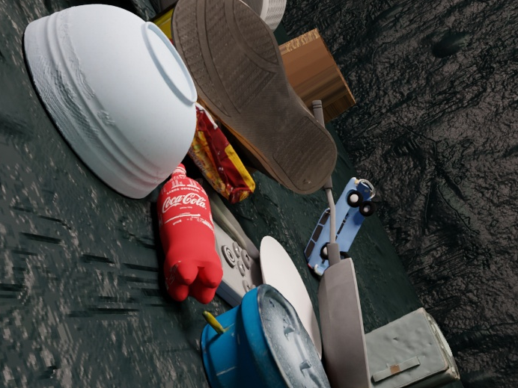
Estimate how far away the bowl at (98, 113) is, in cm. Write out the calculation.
Edge pixels: (52, 13), (164, 180)
True span ≈ 15.1 cm
Span in pixels = √((164 − 52)² + (180 − 13)²) = 201 px
Focal length ≈ 690 px
Distance from the camera = focal length × true span / span in pixels = 690 × 15.1 / 201 = 51.8 cm
